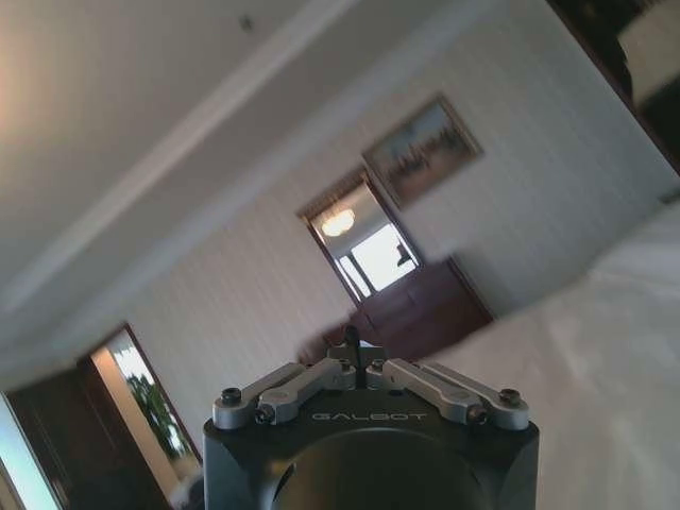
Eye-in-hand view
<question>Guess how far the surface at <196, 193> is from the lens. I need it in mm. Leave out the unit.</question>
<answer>3490</answer>
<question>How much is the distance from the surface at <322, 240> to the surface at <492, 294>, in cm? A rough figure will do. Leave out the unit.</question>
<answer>145</answer>
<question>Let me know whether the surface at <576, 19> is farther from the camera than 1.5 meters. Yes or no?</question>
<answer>yes</answer>
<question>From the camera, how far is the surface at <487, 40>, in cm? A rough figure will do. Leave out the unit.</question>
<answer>311</answer>
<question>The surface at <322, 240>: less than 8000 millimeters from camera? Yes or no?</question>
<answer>yes</answer>
